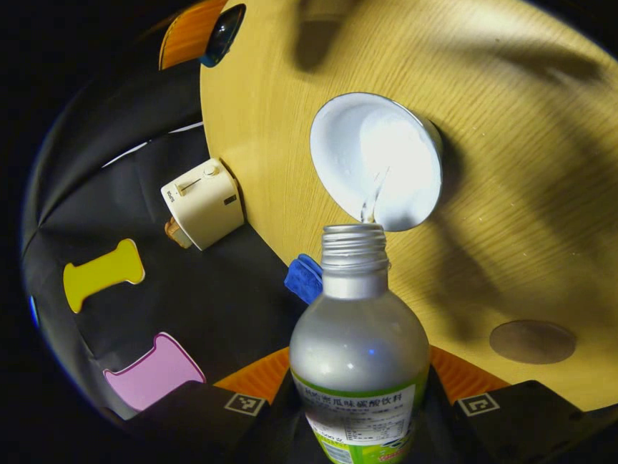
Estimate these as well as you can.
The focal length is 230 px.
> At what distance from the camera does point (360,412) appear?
6.1 cm
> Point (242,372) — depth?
9.2 cm
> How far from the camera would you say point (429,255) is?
16.6 cm
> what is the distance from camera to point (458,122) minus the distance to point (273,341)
-34.2 cm
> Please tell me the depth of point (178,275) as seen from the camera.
48.1 cm
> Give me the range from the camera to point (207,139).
52.7 cm
